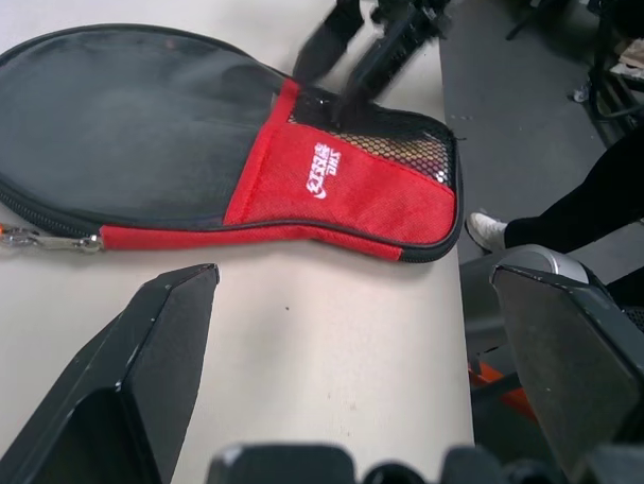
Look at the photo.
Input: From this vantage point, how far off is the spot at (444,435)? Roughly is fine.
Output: 185mm
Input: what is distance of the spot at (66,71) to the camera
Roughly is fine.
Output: 242mm
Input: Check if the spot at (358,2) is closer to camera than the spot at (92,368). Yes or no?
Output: No
